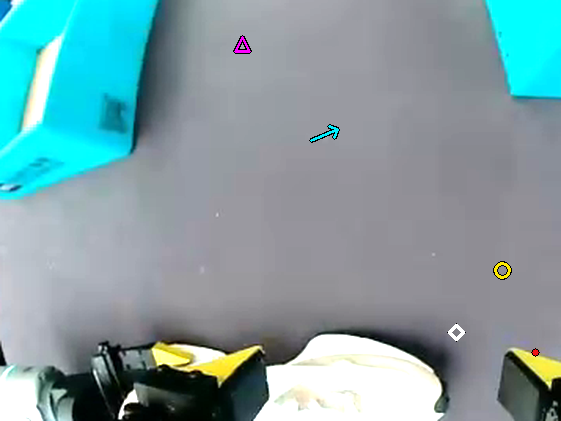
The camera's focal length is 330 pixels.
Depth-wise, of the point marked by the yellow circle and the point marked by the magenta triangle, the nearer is the point marked by the yellow circle.
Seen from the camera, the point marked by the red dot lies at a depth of 0.22 metres.
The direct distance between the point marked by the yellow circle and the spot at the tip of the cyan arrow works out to 0.20 metres.
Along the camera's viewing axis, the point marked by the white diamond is 0.24 metres out.
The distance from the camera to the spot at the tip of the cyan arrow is 0.29 metres.
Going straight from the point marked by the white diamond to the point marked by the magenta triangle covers 0.36 metres.
